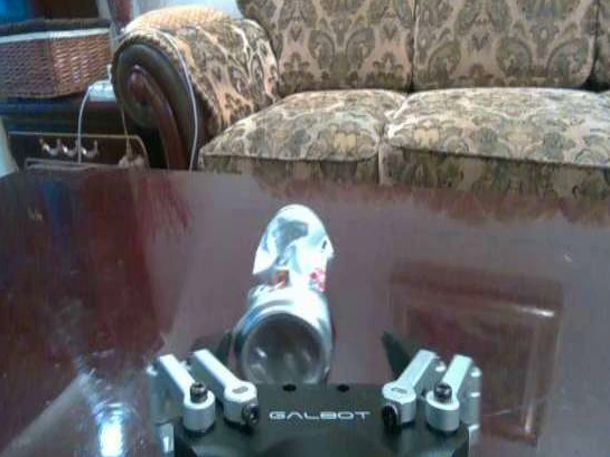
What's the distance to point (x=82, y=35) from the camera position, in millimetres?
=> 1455 millimetres.
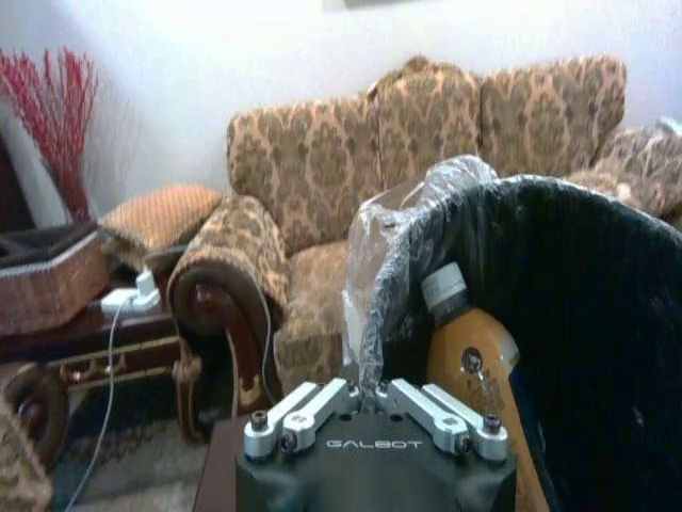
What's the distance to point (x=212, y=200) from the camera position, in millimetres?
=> 1660 millimetres.
